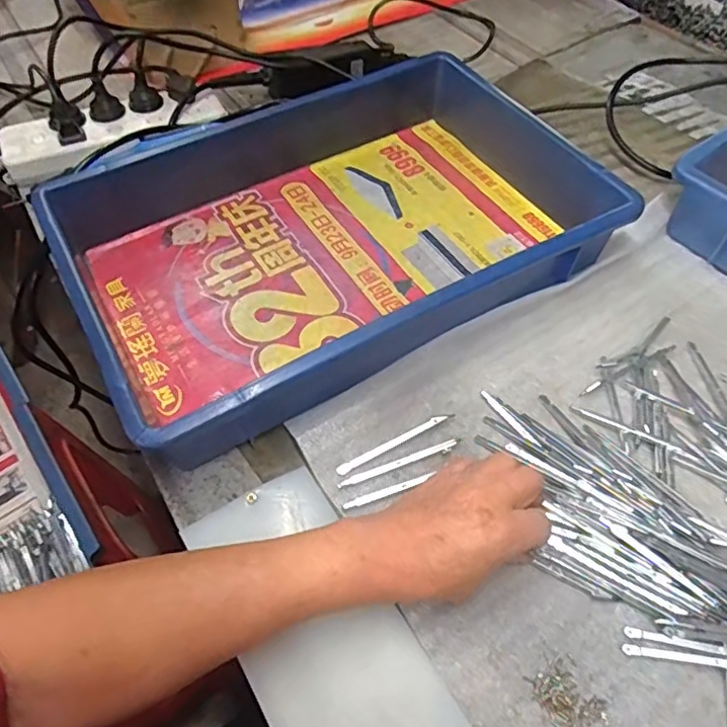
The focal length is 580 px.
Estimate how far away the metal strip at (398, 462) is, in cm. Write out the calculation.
Opposite edges: (338, 486), (457, 442)
Physical size ≈ 9.2 cm
Size in the image = √((457 - 338)² + (486 - 442)²) = 127 px
Distance = focal length · physical size / size in the image = 580 · 9.2 / 127 = 42.0 cm
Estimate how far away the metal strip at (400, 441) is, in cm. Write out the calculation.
Opposite edges: (336, 473), (450, 414)
Physical size ≈ 9.5 cm
Size in the image = √((450 - 336)² + (473 - 414)²) = 128 px
Distance = focal length · physical size / size in the image = 580 · 9.5 / 128 = 43.0 cm
